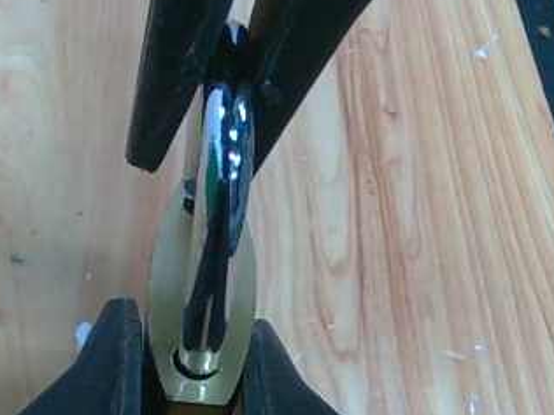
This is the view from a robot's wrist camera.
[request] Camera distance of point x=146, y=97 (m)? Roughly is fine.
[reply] The depth is 0.10 m.
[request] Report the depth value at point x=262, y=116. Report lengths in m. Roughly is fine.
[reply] Maybe 0.09 m.
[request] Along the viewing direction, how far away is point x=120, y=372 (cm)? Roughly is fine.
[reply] I'd say 10 cm.
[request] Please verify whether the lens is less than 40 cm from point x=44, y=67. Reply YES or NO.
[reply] YES.
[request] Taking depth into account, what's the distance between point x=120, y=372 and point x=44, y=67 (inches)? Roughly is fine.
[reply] My estimate is 6 in.
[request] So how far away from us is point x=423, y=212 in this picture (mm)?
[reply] 215 mm, roughly.
